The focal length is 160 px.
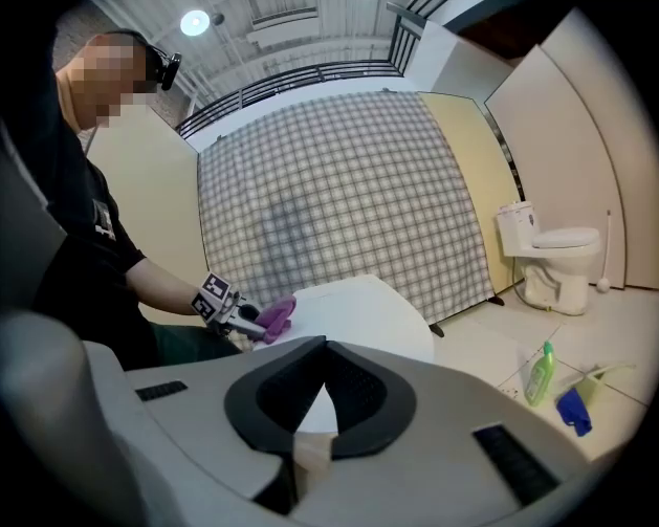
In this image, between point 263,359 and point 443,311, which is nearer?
point 263,359

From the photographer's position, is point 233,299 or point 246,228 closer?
point 233,299

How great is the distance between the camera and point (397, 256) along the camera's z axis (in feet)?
2.88

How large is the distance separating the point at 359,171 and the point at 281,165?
50.5cm

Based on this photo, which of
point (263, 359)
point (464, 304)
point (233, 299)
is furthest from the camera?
point (464, 304)

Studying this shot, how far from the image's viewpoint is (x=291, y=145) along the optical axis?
895 millimetres

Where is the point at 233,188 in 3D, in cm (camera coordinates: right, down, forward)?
(-67.1, -52.5, 93.9)

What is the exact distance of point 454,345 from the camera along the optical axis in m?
0.68

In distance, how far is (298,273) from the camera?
35.72 inches

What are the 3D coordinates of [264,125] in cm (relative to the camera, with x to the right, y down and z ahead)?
(-48.3, -103.4, 90.5)

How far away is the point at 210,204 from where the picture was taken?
0.97m

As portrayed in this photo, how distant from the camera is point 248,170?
0.92m

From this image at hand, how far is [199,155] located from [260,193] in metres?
0.85

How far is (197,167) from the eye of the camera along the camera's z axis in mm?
985

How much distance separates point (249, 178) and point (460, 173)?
4.830ft

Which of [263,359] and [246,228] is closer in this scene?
[263,359]

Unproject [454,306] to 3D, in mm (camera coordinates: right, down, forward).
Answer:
(810, 282, 864)

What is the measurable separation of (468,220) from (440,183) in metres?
0.31

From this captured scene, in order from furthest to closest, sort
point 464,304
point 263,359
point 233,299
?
point 464,304 > point 233,299 > point 263,359

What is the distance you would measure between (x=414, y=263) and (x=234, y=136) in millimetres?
1606

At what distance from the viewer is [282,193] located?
0.91 meters

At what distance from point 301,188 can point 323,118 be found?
571mm

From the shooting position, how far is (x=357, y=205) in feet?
2.90
